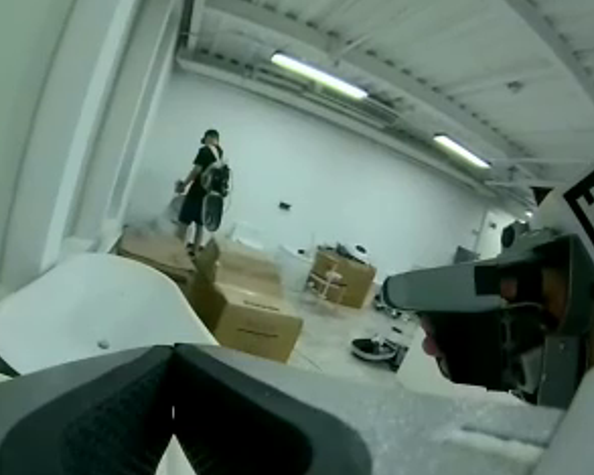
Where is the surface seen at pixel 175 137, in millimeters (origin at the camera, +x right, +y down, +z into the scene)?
(-1631, -1404, 3877)

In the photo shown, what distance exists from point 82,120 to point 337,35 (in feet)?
9.63

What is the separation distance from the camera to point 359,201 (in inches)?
203.32

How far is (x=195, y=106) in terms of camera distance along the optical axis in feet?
12.84

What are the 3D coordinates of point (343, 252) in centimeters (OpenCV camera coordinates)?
(69.1, 22.6, 481.8)

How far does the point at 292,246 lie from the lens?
4.88 meters

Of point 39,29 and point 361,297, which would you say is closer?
point 39,29

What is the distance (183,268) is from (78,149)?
1011 mm

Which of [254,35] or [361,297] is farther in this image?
[361,297]

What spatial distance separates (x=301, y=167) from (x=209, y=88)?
1804 millimetres

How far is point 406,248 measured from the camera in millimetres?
5680

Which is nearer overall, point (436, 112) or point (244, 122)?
point (436, 112)

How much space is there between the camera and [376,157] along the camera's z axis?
513.2 cm

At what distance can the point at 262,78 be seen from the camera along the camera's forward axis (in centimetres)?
394.1

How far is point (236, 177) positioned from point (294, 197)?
3.146ft

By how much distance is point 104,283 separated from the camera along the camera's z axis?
1400 millimetres

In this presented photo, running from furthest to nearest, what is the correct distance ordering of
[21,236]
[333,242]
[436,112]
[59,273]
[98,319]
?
[333,242], [436,112], [98,319], [59,273], [21,236]

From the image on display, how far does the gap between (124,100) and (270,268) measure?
5.343ft

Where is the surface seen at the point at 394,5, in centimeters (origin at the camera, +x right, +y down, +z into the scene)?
(95.9, -184.5, 226.2)

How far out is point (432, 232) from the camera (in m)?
5.86

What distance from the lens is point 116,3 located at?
30.83 inches

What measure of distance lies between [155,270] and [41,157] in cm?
91.3

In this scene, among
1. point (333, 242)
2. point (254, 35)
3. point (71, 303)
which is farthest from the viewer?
point (333, 242)
